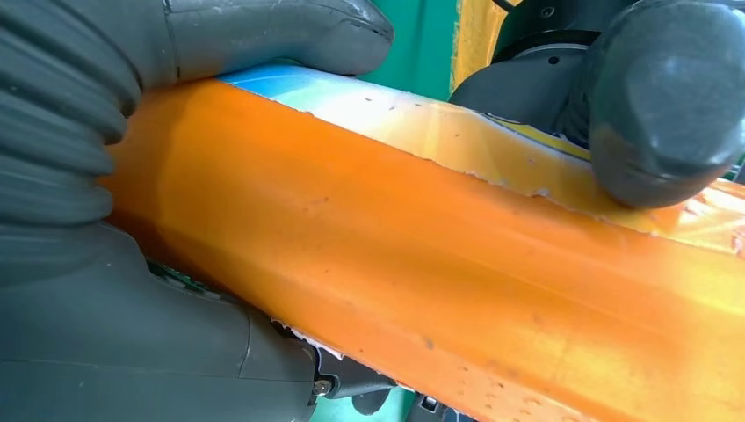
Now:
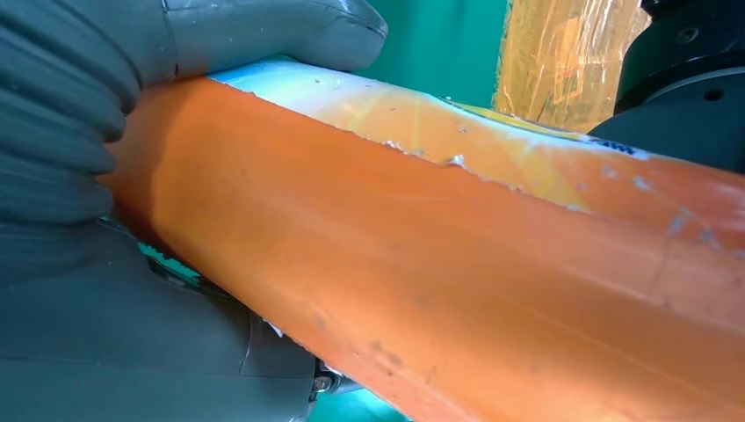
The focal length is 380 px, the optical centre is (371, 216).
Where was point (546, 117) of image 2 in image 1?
hidden
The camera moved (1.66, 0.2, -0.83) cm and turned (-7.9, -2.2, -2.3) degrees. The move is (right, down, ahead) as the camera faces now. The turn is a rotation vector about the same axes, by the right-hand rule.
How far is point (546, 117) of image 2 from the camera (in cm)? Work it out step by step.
In image 1: hidden, so can't triangulate
Depth ≈ 42.4 cm
